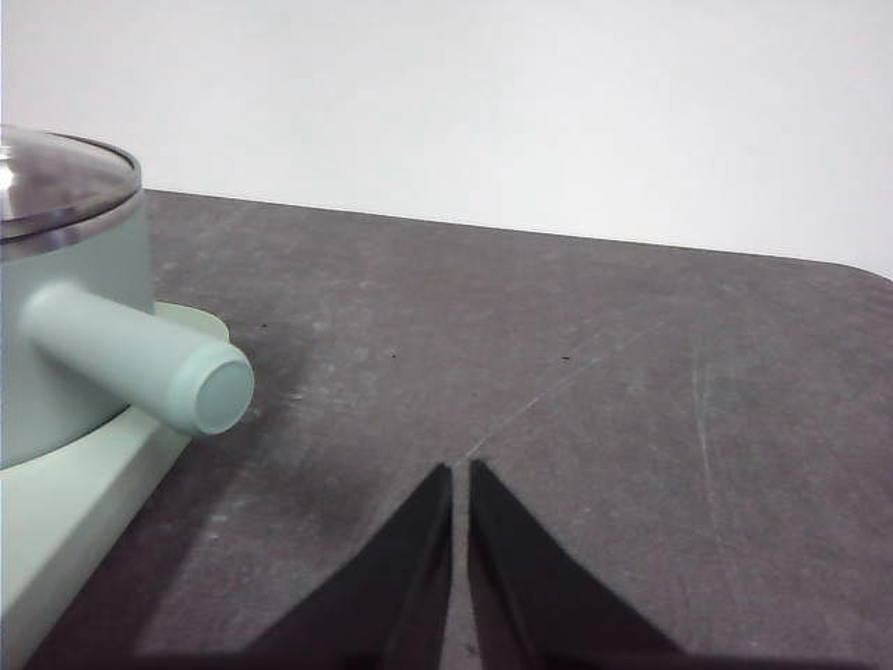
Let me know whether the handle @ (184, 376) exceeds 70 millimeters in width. no
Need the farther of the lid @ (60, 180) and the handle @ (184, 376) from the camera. lid
